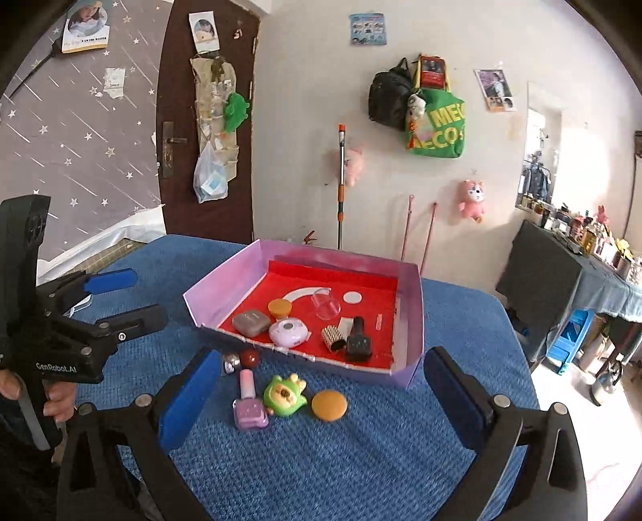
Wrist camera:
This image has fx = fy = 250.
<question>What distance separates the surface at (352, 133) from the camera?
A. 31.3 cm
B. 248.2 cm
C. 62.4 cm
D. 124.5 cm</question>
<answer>D. 124.5 cm</answer>
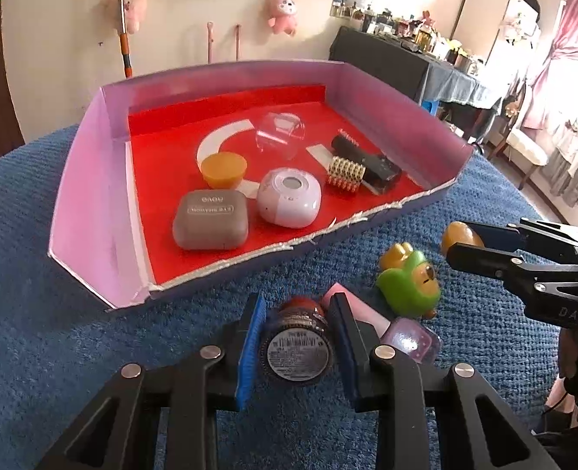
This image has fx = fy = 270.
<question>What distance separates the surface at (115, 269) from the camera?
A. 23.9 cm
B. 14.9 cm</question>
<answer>B. 14.9 cm</answer>
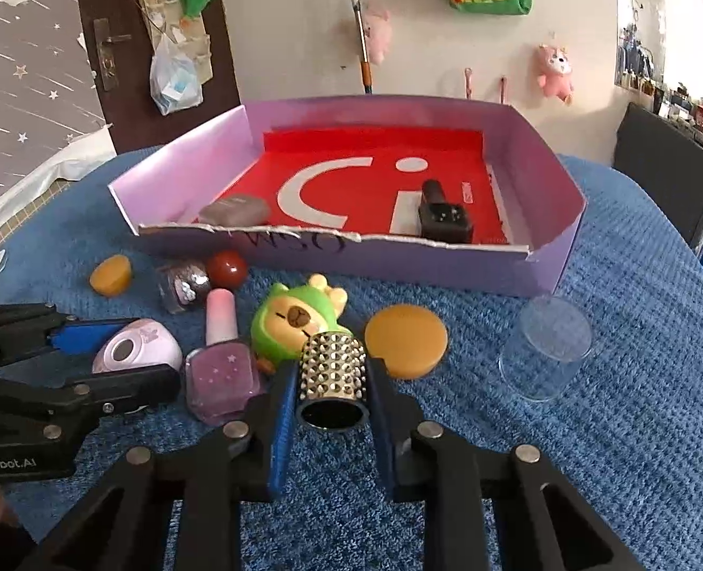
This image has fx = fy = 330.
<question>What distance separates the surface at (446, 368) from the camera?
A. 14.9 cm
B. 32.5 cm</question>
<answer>A. 14.9 cm</answer>
